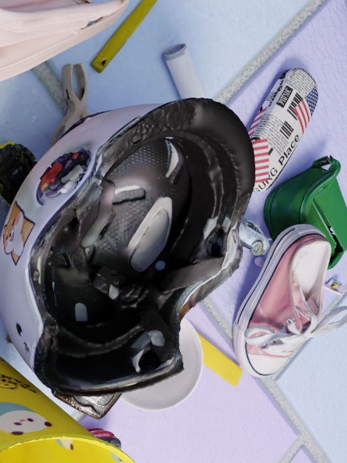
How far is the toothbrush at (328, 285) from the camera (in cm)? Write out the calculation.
Edges: (255, 256), (343, 288)
Actual size across the line of sight ≈ 13.2 cm
Size in the image = √((343 - 255)² + (288 - 256)²) = 94 px
Focal length ≈ 590 px
Distance from the camera = focal length × actual size / size in the image = 590 × 13.2 / 94 = 82.9 cm
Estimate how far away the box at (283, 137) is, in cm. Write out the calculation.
Edges: (314, 81), (254, 190)
Actual size across the line of sight ≈ 15.4 cm
Size in the image = √((314 - 254)² + (190 - 81)²) = 124 px
Distance from the camera = focal length × actual size / size in the image = 590 × 15.4 / 124 = 73.3 cm
